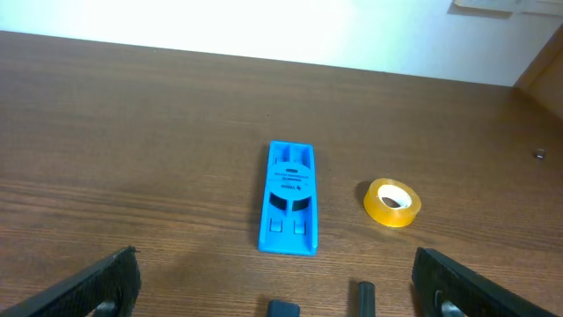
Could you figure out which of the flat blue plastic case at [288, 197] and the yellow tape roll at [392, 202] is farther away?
The yellow tape roll
